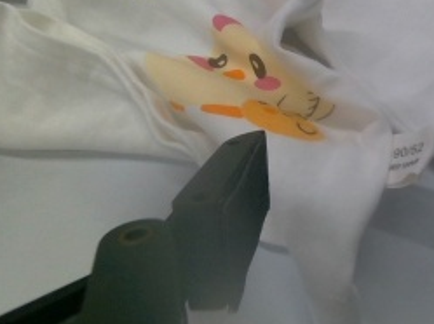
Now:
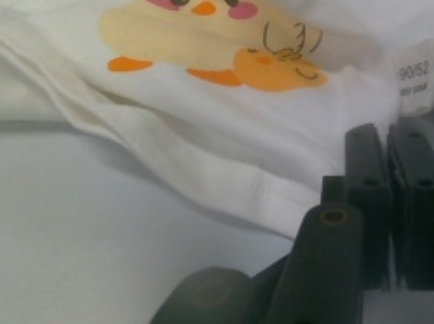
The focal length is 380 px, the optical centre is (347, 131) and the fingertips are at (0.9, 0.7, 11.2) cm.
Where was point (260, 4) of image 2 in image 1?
[284, 79]
